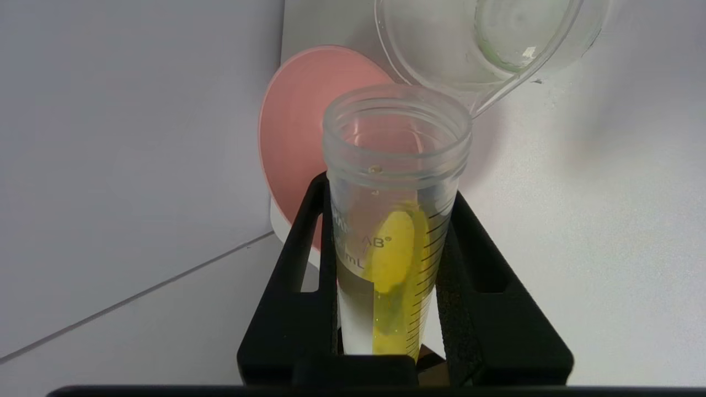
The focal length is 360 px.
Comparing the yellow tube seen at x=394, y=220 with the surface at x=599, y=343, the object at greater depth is the surface at x=599, y=343.
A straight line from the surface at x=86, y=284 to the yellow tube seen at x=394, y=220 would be 0.310 m long.
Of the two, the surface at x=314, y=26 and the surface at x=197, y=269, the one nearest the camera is the surface at x=314, y=26.
